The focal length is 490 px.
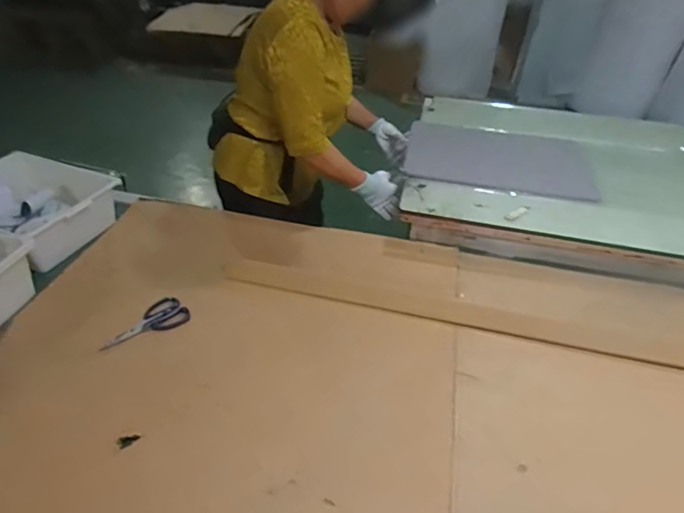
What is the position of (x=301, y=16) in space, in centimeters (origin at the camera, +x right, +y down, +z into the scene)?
(-9.6, -55.6, 113.6)

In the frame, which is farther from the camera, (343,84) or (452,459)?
(343,84)

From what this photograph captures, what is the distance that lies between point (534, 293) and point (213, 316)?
70.1 cm

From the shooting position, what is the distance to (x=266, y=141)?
1320 mm

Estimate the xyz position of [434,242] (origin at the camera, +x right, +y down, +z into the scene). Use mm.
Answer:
(224, -35, 1215)

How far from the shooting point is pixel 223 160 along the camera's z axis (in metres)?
1.390

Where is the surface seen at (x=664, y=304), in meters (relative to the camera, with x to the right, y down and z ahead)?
(0.690, 0.103, 1.109)

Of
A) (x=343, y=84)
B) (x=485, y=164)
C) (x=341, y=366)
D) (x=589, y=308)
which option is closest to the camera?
(x=341, y=366)

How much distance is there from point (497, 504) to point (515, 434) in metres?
0.127

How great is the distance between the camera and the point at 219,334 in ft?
3.127

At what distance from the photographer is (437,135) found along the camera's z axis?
1.629m

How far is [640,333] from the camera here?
1049 mm

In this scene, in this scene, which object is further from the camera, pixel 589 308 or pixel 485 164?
pixel 485 164

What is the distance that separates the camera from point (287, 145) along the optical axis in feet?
4.170

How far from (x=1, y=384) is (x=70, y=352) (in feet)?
0.384

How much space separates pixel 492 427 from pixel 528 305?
35.0cm

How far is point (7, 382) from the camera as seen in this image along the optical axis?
82.1 cm

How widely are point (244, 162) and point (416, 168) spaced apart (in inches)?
23.62

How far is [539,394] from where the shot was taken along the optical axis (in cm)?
87.9

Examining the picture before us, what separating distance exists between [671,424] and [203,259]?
0.943 m

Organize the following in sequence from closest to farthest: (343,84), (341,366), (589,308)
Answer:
(341,366) → (589,308) → (343,84)

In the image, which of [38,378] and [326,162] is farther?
[326,162]

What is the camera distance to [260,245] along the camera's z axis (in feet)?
3.823
